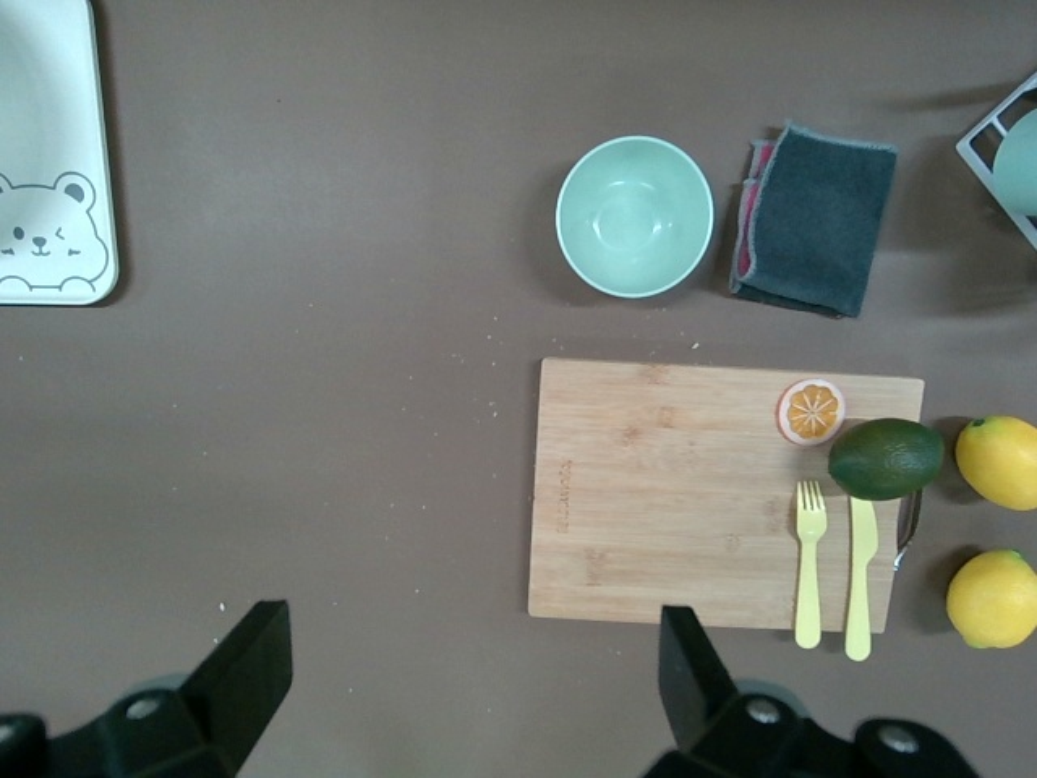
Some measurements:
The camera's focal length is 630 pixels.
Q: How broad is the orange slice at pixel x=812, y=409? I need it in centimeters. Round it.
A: 6 centimeters.
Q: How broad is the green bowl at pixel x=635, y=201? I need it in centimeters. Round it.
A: 12 centimeters.
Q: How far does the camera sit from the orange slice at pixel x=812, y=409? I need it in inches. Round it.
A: 21 inches.
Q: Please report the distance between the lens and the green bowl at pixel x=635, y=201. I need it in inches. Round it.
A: 20 inches.
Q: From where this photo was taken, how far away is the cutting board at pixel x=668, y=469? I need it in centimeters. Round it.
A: 55 centimeters.
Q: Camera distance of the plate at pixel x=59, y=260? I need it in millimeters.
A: 538 millimeters.
